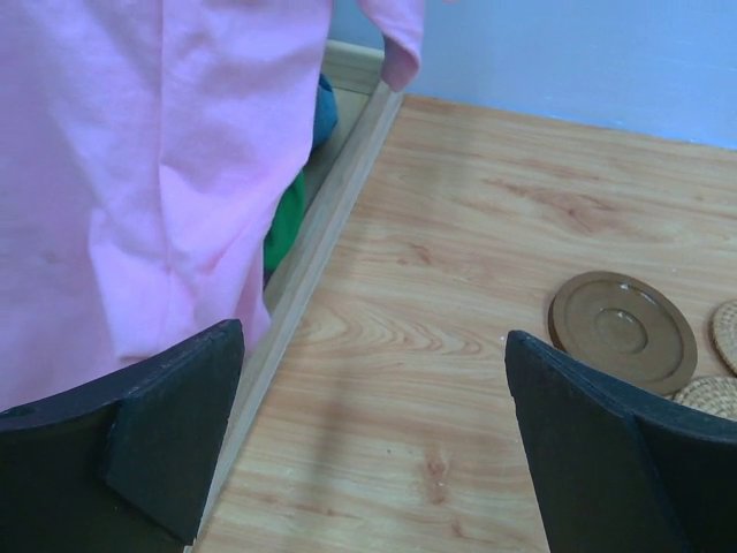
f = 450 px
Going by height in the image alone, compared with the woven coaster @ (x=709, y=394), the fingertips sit higher.
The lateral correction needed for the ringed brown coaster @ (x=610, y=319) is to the right.
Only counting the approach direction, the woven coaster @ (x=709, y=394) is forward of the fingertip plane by 66 mm.
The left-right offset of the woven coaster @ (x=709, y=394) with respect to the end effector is 240 mm to the right.
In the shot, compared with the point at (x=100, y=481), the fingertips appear higher.
